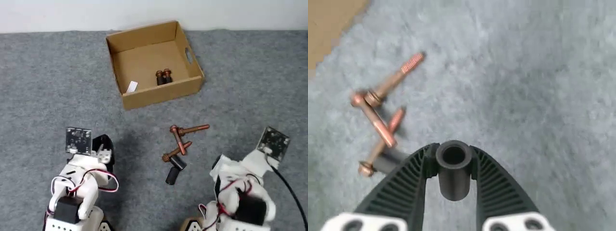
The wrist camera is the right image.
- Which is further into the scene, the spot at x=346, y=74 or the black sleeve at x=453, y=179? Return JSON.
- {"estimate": "spot at x=346, y=74"}
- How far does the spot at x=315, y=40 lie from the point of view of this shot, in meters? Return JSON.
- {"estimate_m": 0.236}
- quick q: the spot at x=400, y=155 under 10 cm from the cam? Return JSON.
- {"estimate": false}
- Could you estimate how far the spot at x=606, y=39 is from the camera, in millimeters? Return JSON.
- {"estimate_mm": 202}
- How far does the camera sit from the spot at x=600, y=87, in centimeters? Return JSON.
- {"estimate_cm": 19.8}
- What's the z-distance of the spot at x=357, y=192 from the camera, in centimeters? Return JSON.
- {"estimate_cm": 22.9}
